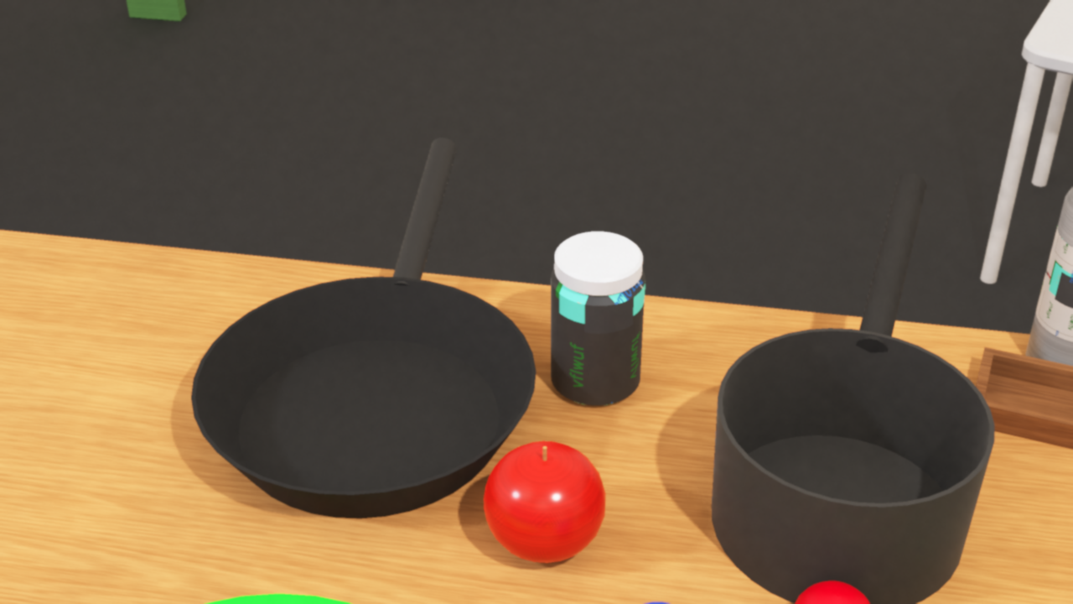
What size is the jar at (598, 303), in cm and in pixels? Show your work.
True span: about 12.6 cm
Edges: (598, 231), (598, 405)
Span in pixels = 405 - 231 = 174 px
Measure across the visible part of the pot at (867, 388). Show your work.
True span: about 16.2 cm
Edges: (720, 388), (976, 388)
Span in pixels = 976 - 720 = 256 px
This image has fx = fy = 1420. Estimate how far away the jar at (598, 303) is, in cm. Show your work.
Depth = focal length * true span / span in pixels = 1420 * 12.6 / 174 = 102.8 cm
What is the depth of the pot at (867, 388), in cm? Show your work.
Depth = focal length * true span / span in pixels = 1420 * 16.2 / 256 = 89.9 cm
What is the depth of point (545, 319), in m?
1.12
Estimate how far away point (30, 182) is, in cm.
284.9
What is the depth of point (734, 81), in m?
3.19
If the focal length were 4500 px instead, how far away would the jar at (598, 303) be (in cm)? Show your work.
Depth = focal length * true span / span in pixels = 4500 * 12.6 / 174 = 325.9 cm
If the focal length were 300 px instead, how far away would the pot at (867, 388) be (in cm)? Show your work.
Depth = focal length * true span / span in pixels = 300 * 16.2 / 256 = 19.0 cm
